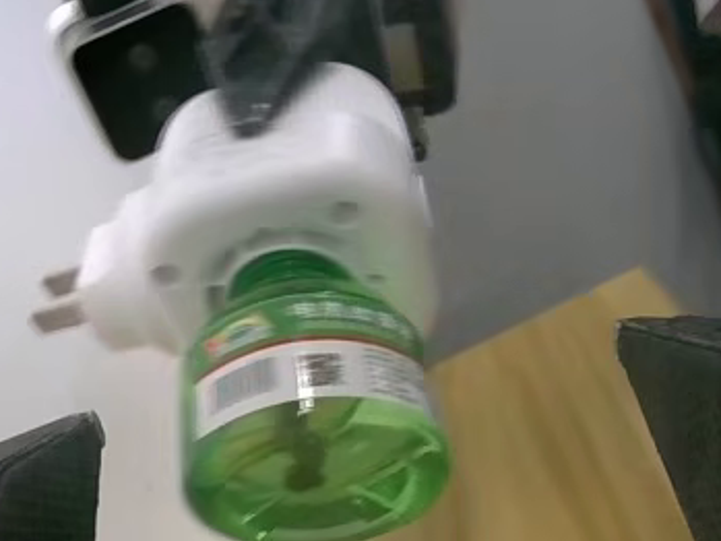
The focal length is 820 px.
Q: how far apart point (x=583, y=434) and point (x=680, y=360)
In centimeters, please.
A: About 40.3 centimeters, straight-line.
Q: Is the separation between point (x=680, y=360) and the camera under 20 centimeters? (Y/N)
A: Y.
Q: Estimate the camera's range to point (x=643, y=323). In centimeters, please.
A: Maybe 10.9 centimeters.
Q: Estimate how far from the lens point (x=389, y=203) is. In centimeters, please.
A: The camera is 13.7 centimeters from point (x=389, y=203).
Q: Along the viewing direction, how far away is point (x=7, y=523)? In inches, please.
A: Point (x=7, y=523) sits about 2.9 inches away.
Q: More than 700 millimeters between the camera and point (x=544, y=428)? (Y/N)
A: N.
